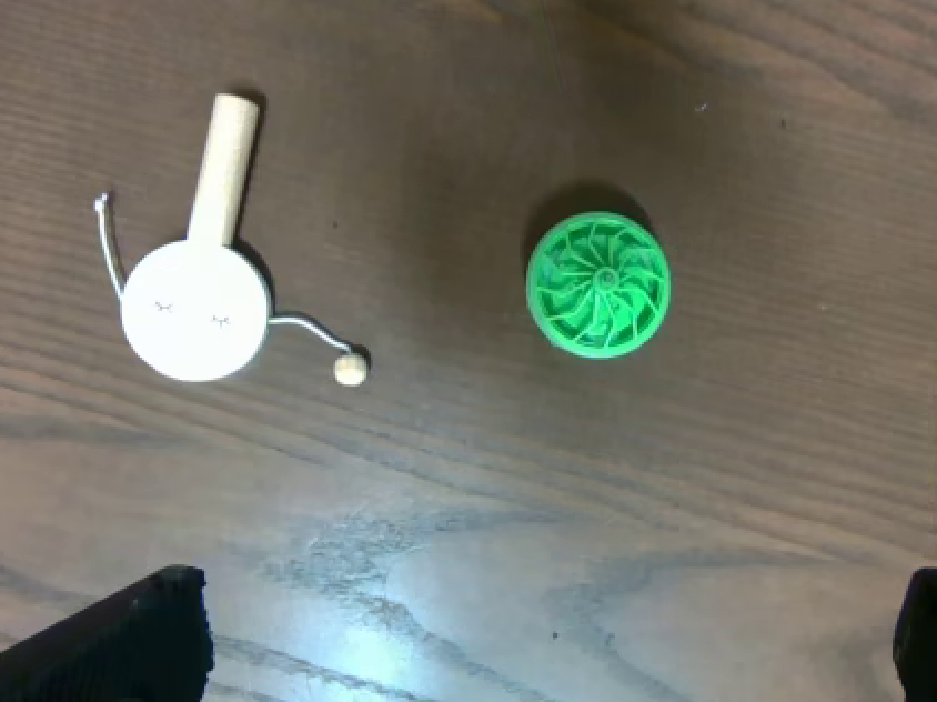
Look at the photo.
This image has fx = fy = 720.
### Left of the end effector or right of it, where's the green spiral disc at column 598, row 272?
Right

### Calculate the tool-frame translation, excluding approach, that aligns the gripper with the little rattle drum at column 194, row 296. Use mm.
124 millimetres left, then 23 millimetres down

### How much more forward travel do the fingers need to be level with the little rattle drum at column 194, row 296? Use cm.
Roughly 17 centimetres

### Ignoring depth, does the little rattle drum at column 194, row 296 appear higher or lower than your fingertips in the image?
Higher

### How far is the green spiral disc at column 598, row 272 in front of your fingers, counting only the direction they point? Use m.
Roughly 0.17 metres

